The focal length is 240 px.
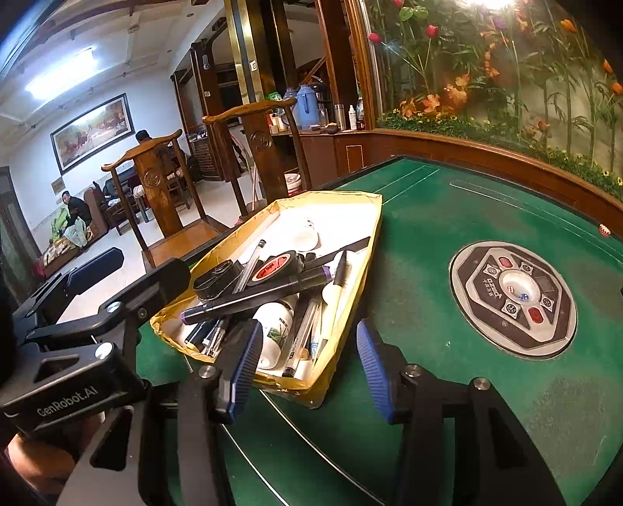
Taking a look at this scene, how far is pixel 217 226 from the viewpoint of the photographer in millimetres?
1060

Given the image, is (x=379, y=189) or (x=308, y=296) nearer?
(x=308, y=296)

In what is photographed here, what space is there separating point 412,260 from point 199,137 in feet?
14.42

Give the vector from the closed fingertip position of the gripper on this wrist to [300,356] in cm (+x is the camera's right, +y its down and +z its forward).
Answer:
(-1.0, 3.9, 5.2)

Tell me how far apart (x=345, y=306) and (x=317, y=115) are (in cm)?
171.2

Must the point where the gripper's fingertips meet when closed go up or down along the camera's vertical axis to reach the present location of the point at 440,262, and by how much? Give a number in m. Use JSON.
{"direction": "up", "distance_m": 0.036}

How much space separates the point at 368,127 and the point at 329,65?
52.7cm

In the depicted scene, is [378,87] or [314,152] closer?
[378,87]

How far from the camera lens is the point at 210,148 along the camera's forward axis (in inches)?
133.12

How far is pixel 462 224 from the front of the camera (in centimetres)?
32.3

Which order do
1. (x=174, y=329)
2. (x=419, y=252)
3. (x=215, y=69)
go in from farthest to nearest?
(x=215, y=69)
(x=419, y=252)
(x=174, y=329)

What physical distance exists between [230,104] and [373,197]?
408.2cm

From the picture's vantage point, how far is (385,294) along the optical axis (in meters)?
0.24

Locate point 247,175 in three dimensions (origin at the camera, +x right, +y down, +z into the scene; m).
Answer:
(-1.028, -1.414, 3.644)

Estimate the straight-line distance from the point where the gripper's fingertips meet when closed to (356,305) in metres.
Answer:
0.07

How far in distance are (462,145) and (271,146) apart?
0.96 meters

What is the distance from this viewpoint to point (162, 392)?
67mm

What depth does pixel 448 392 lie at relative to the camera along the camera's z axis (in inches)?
2.64

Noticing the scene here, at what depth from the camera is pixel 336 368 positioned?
169 millimetres

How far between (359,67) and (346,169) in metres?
0.72

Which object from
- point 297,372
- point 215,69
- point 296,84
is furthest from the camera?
point 215,69

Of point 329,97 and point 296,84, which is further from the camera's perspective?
point 296,84

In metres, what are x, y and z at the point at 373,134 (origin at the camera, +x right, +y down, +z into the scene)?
(0.390, -0.798, 1.308)

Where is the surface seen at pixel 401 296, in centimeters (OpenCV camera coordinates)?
(9.5, 3.6, 23.5)

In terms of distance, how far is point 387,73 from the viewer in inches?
41.80

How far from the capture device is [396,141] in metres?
1.23

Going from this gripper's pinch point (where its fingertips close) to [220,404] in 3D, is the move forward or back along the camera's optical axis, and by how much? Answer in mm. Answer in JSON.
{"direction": "back", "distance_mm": 64}
